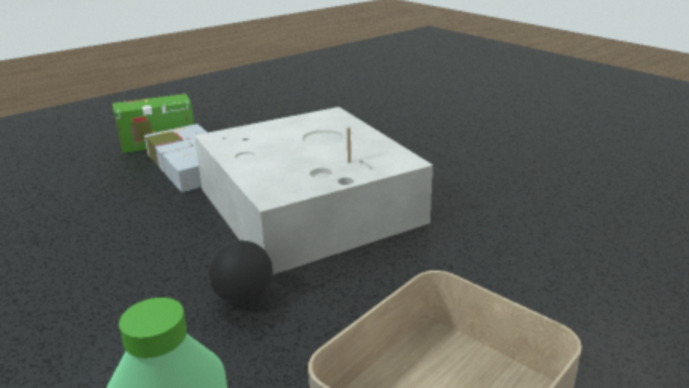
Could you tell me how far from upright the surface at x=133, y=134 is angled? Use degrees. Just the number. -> 0
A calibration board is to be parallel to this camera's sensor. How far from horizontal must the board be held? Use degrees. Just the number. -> 62
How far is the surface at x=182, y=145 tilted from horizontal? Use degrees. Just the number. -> 0
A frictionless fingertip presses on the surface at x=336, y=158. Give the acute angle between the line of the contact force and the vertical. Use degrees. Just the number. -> 0
